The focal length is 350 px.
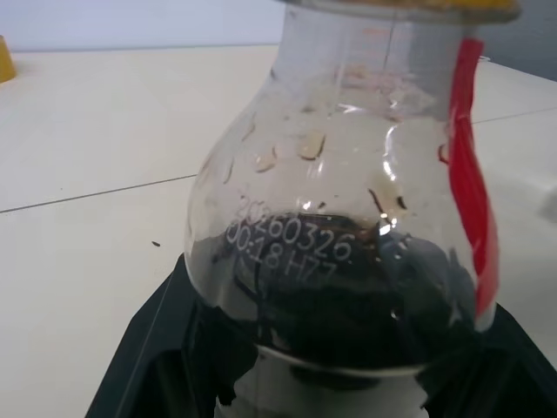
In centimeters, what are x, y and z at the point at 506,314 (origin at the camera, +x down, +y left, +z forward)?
(2.2, -4.8, 7.2)

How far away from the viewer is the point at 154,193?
9.40 inches

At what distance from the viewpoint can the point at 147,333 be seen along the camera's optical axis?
6.2 centimetres

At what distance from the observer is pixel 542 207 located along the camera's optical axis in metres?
0.26

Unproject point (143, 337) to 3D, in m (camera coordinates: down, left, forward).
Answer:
(0.023, 0.025, 0.062)

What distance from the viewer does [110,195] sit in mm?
235

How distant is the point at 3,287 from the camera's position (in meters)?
0.17

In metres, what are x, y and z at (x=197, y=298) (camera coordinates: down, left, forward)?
(0.018, 0.017, 0.069)

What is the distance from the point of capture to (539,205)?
0.26 m

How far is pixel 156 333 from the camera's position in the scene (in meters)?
0.06

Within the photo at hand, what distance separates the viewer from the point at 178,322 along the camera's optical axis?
2.51 inches

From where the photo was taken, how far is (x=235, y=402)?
2.77 inches
